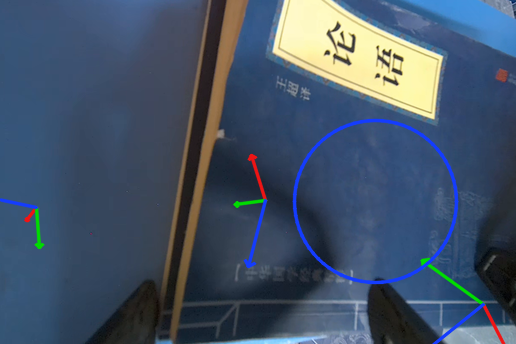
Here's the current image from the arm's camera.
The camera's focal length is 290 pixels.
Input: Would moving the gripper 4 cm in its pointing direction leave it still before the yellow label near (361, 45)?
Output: yes
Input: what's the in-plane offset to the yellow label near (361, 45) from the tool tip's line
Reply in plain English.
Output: 4.2 cm to the right and 6.5 cm up to line up with the yellow label near (361, 45).
